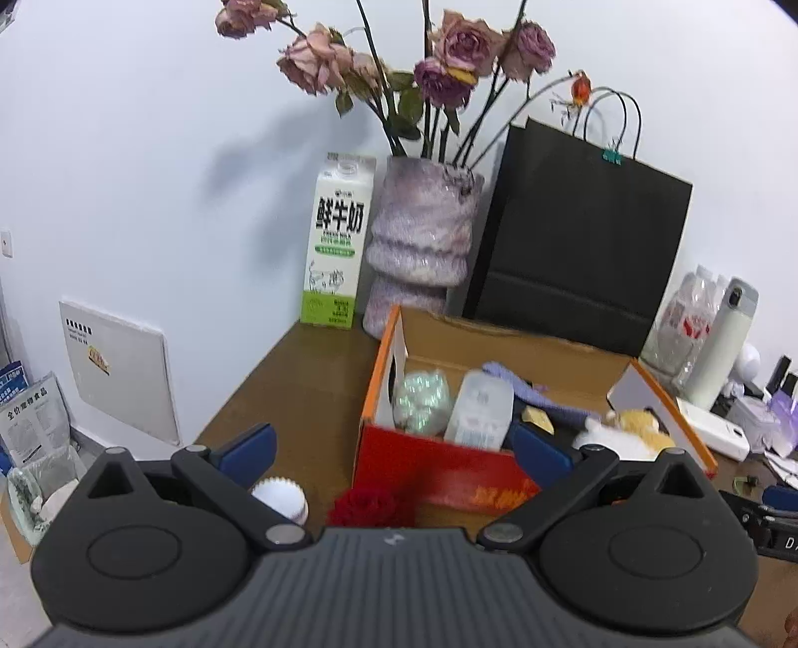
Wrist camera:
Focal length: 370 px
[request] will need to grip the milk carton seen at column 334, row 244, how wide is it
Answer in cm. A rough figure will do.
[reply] 7 cm
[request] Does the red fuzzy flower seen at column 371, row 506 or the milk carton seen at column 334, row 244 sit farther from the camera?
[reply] The milk carton
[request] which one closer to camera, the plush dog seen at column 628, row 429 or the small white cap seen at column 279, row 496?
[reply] The small white cap
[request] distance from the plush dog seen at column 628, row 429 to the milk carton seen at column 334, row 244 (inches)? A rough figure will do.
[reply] 16 in
